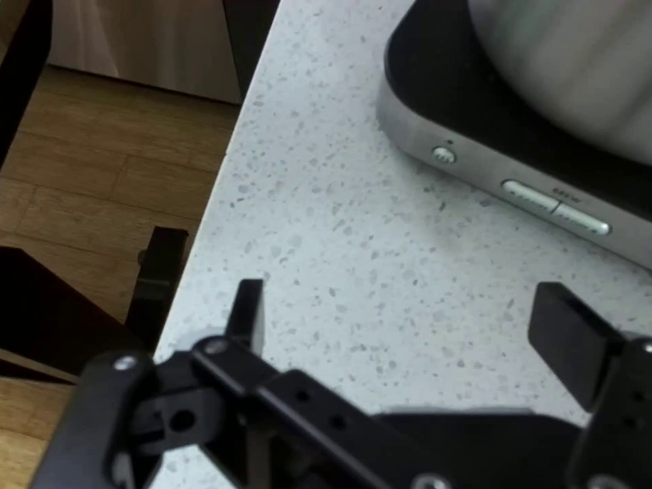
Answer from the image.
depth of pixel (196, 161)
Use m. Roughly 1.240m
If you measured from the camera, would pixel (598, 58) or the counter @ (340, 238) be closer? Pixel (598, 58)
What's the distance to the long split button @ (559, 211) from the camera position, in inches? Roughly 7.6in
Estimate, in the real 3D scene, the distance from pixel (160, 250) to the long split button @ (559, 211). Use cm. Roughly 97.5cm
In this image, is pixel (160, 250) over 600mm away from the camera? Yep
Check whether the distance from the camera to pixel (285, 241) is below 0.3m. Yep
